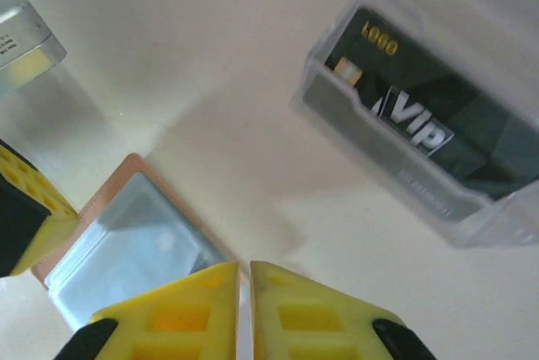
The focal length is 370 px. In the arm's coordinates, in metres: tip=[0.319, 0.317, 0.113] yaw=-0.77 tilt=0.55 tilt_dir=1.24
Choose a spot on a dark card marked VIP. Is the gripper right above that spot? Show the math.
Dark card marked VIP: pixel (418, 126)
Going straight down, the gripper lands at: (290, 220)
Offset right in the picture ≈ 0.053 m
Offset up in the picture ≈ 0.044 m
Picture right, in the arm's axes = (cos(yaw), sin(yaw)) = (cos(-0.77), sin(-0.77)) = (0.718, -0.696)
Picture up, in the arm's axes = (-sin(yaw), cos(yaw)) = (0.696, 0.718)
Move = offset right × picture right + offset up × picture up = 0.053 × (0.718, -0.696) + 0.044 × (0.696, 0.718) = (0.069, -0.005) m
Target = tip + move = (0.319, 0.317) + (0.069, -0.005) = (0.388, 0.312) m
Distance to move = √(0.069² + (-0.005)²) = 0.069 m
Lined up (within 0.02 m)? 0.069 ≥ 0.02, so no
